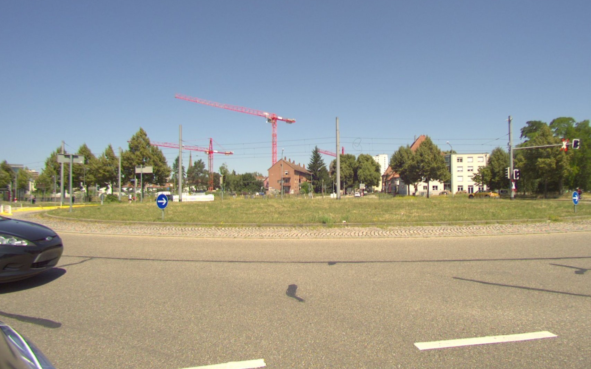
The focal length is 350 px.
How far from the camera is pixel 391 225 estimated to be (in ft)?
37.4

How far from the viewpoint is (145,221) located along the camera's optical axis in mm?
13824

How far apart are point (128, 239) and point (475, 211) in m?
15.1

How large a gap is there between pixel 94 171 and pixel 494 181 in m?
83.7

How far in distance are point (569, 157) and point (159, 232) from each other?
60208mm

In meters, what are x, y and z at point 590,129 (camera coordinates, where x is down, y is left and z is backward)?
(-8.60, -47.15, -53.92)

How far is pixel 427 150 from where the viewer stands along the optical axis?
66.0 metres

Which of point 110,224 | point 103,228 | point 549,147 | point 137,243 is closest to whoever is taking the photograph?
point 137,243

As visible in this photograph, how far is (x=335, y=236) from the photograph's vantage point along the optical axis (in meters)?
9.86

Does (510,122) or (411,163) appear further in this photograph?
(411,163)

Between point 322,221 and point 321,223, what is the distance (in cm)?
9

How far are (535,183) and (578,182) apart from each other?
683 centimetres

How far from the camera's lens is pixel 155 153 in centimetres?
7358

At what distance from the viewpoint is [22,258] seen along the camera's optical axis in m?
5.71

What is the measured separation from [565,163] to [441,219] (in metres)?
51.9

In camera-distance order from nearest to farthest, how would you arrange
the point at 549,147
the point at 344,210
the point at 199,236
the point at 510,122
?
the point at 199,236 < the point at 344,210 < the point at 510,122 < the point at 549,147

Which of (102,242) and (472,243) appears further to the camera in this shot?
(102,242)

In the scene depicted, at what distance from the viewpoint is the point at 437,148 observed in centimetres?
6686

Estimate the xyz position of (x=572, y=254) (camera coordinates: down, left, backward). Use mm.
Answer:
(1415, -5765, -7064)

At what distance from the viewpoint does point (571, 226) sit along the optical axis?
11115 mm

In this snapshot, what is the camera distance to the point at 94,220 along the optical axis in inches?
589

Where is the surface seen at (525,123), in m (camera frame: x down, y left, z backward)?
(-10.78, -41.75, -61.59)

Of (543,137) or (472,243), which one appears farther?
(543,137)
